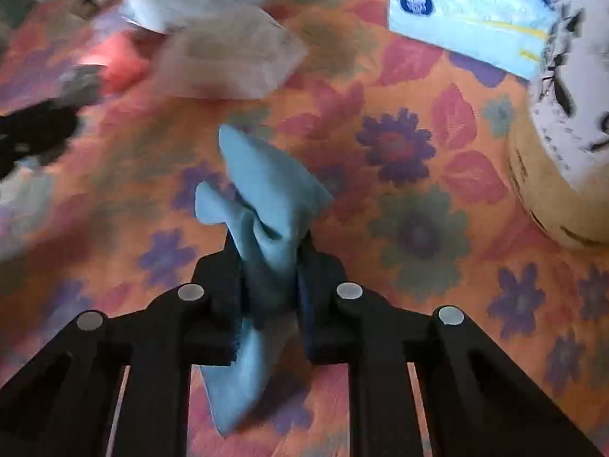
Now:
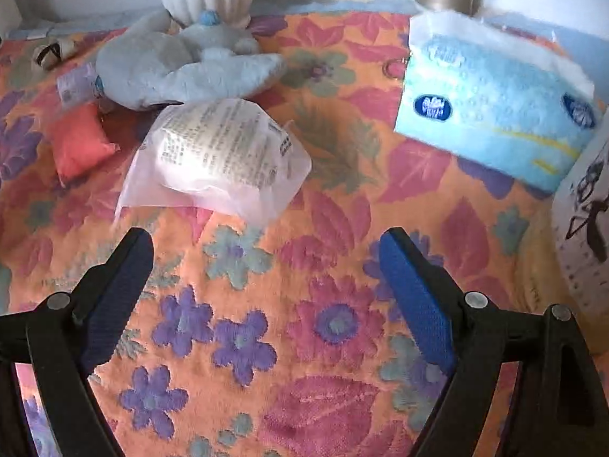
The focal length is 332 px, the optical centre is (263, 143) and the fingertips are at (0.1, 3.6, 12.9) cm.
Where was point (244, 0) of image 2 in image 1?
out of view
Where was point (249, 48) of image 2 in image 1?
out of view
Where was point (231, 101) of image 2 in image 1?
[238, 7]
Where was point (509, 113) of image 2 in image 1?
[485, 4]
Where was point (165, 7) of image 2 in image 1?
out of view
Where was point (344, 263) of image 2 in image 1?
[339, 133]
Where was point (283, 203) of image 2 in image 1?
[282, 78]
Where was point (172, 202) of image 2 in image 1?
[194, 94]
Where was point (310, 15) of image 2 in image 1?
out of view
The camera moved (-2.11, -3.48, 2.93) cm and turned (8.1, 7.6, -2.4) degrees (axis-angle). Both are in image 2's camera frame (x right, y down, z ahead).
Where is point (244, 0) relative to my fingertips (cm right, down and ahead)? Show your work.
Same point in image 1: out of view, so can't triangulate
Depth by eye ≈ 28.8 cm
Right of the camera ≈ -1.8 cm
Down from the camera ≈ -13.3 cm
From the fingertips = (right, down, depth) - fingertips = (-1.8, -13.3, 28.8) - (0.1, 3.6, 12.9) = (-1.9, -16.9, 15.9) cm
Would the fingertips close on that exact spot? no
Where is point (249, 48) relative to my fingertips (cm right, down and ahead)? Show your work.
Same point in image 1: out of view, so can't triangulate
Depth by eye ≈ 24.8 cm
Right of the camera ≈ -1.1 cm
Down from the camera ≈ -7.3 cm
From the fingertips = (right, down, depth) - fingertips = (-1.1, -7.3, 24.8) - (0.1, 3.6, 12.9) = (-1.2, -10.9, 11.9) cm
Would the fingertips close on that exact spot? no
